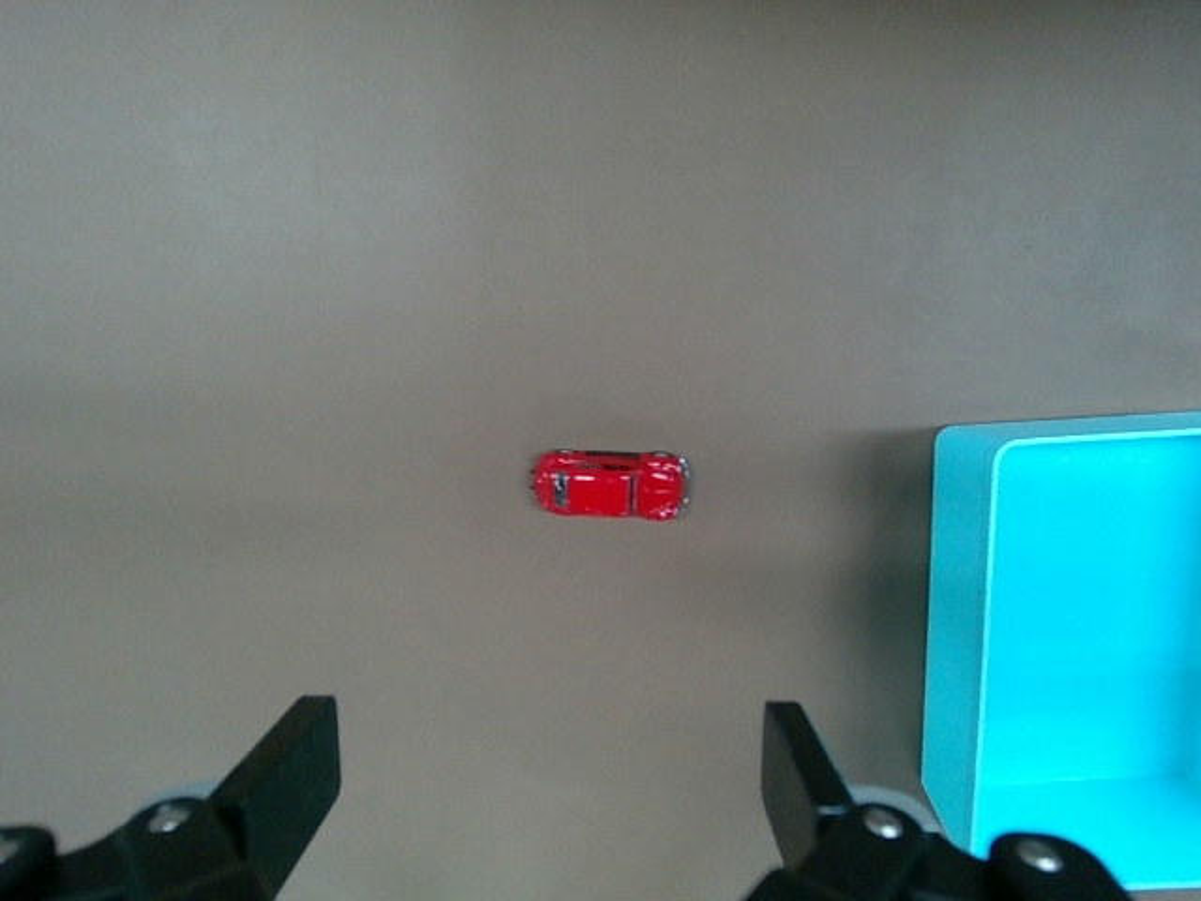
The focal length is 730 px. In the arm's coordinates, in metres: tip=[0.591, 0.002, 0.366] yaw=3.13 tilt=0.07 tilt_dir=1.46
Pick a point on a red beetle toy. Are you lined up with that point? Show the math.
Red beetle toy: at (577, 483)
Spot straight below the gripper: (588, 443)
Gap right in the image ≈ -0.007 m
Gap up in the image ≈ -0.023 m
Image right, in the arm's axes = (cos(yaw), sin(yaw)) = (cos(3.13), sin(3.13)) = (-1.000, 0.012)
Image up, in the arm's axes = (-sin(yaw), cos(yaw)) = (-0.012, -1.000)
Move = gap right × image right + gap up × image up = -0.007 × (-1.000, 0.012) + (-0.023) × (-0.012, -1.000) = (0.007, 0.023) m
Goal = tip + move = (0.591, 0.002) + (0.007, 0.023) = (0.598, 0.025) m
Distance to move = √(0.007² + 0.023²) = 0.024 m
Lined up (within 0.02 m)? 0.024 ≥ 0.02, so no
